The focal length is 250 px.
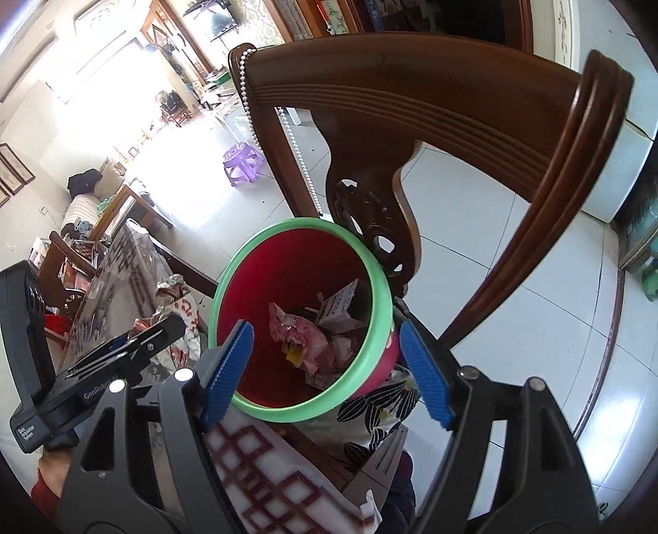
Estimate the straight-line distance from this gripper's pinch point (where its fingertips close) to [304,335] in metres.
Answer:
0.266

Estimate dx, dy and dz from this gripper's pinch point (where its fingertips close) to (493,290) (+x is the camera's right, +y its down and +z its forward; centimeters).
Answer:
(12.8, -1.1, 3.6)

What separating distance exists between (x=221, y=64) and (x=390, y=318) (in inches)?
150.67

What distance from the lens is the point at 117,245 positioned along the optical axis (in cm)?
53.8

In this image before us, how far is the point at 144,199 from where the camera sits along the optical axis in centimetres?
163.0

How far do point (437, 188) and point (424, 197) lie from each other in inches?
3.67

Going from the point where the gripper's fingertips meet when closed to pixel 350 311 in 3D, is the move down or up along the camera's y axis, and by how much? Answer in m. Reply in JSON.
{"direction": "down", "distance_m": 0.026}

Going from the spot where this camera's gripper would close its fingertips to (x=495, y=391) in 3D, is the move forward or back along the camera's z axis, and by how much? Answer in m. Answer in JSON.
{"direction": "back", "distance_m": 0.072}

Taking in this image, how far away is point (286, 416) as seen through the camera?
0.202 meters

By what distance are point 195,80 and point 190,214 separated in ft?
10.301

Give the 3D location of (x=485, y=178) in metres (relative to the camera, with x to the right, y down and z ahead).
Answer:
(0.827, -0.416, 1.092)

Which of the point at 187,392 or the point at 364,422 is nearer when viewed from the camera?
the point at 187,392

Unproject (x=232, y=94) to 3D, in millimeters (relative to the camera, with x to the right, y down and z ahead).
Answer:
(-1087, -1886, 2342)

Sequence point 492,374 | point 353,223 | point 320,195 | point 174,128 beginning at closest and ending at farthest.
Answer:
point 353,223
point 492,374
point 320,195
point 174,128

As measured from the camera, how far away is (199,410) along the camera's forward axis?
61 millimetres

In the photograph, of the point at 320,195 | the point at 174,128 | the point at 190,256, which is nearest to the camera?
the point at 320,195

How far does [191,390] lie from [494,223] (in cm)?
123.1

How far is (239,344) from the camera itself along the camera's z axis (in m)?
0.098

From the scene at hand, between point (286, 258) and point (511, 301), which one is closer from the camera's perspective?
point (286, 258)

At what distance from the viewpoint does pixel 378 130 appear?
198 millimetres

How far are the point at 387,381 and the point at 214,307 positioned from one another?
32.3 centimetres

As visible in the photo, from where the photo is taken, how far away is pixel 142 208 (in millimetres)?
1642

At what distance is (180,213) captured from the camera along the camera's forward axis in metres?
1.930

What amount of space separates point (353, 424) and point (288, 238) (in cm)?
34.7

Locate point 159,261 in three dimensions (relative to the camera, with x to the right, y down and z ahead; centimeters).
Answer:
(-35.0, 0.8, 44.7)

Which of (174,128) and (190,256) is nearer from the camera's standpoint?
(190,256)

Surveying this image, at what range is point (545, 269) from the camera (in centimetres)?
77.1
